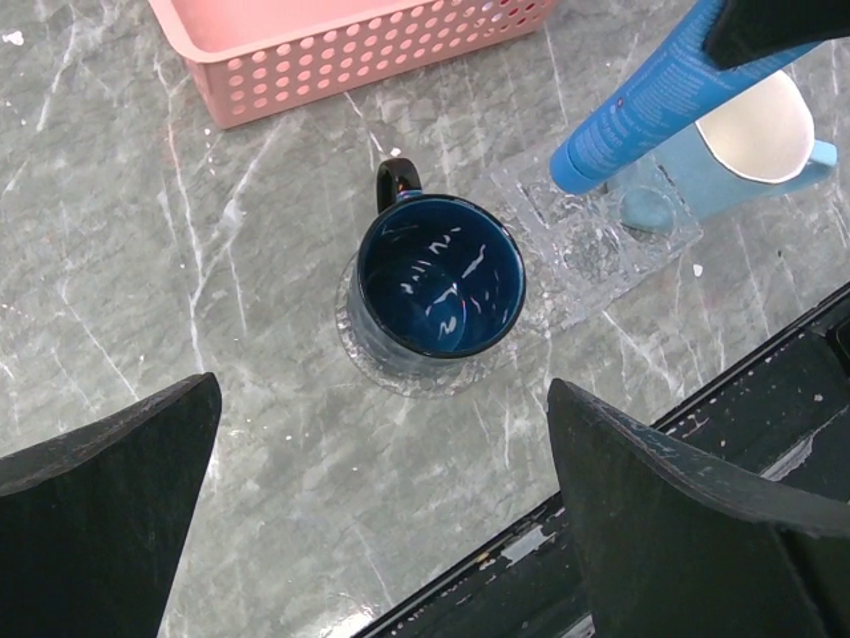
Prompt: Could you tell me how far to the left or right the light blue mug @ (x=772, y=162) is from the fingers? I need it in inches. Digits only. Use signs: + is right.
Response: 9.0

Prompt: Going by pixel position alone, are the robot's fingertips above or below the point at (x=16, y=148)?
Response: Below.

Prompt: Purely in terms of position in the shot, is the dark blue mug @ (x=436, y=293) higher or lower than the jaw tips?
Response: Higher.

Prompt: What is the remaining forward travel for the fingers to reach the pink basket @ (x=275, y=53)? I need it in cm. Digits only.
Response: 24.3

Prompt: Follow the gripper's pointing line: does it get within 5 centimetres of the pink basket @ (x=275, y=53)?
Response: No.

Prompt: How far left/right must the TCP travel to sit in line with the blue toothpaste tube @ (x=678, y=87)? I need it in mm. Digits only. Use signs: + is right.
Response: 107

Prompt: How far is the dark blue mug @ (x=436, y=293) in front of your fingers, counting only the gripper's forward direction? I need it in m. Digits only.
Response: 0.168

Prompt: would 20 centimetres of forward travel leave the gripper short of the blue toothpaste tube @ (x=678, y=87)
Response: No.

